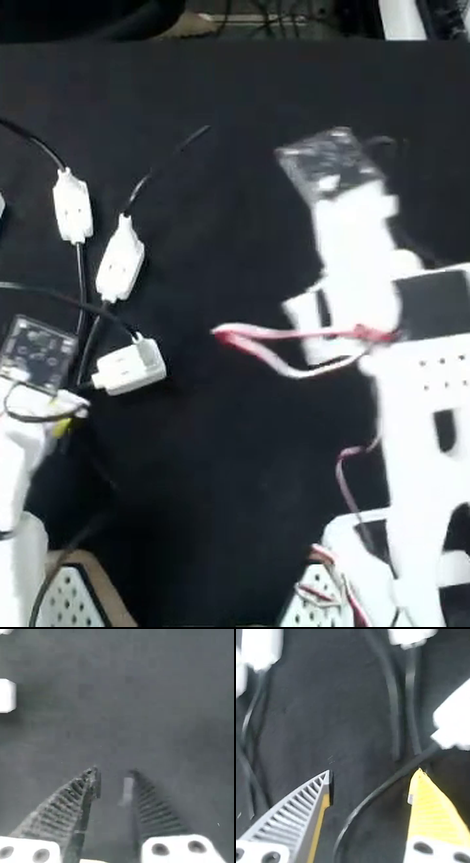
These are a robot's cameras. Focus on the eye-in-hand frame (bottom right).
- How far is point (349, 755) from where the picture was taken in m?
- Roughly 0.162 m from the viewpoint.
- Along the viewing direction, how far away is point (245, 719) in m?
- 0.202 m.
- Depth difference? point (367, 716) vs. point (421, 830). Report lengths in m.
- It's 0.078 m farther away.
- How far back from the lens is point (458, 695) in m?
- It's roughly 0.133 m from the lens.
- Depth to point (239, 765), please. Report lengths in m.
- I'd estimate 0.194 m.
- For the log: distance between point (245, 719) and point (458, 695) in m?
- approx 0.176 m
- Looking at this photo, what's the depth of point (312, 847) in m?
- Looks like 0.089 m.
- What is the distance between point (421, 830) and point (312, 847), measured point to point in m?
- ~0.043 m
